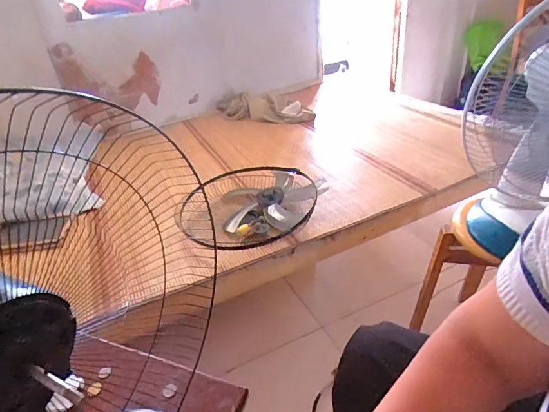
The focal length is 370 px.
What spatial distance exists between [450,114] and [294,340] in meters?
1.09

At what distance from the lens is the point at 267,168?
1215 millimetres

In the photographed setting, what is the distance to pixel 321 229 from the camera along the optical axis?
3.315 feet

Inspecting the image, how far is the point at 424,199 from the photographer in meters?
1.12

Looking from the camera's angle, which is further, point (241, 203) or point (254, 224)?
point (241, 203)

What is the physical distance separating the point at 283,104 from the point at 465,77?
1488 millimetres

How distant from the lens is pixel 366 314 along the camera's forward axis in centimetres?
127.6

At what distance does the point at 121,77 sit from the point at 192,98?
1.058ft

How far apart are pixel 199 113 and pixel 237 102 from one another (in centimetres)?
21.0

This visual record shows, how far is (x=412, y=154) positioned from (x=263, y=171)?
508 mm

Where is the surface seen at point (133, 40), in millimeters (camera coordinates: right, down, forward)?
(-570, -663, 1458)

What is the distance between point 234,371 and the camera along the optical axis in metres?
1.05

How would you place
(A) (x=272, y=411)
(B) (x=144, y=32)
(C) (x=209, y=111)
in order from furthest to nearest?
(C) (x=209, y=111), (B) (x=144, y=32), (A) (x=272, y=411)

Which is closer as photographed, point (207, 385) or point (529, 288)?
point (529, 288)

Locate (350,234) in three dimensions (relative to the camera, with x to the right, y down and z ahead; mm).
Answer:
(215, 81, 1070)

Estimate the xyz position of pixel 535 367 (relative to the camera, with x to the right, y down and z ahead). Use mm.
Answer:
(251, 156, 374)

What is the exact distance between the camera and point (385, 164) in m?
1.25

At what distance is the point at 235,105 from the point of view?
5.665 ft

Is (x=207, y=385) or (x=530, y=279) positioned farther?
(x=207, y=385)

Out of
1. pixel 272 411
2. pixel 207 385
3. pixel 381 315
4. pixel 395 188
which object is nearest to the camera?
pixel 207 385

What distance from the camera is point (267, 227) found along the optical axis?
0.99 meters

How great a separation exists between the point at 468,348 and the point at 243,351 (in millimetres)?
827

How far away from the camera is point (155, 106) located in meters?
1.71
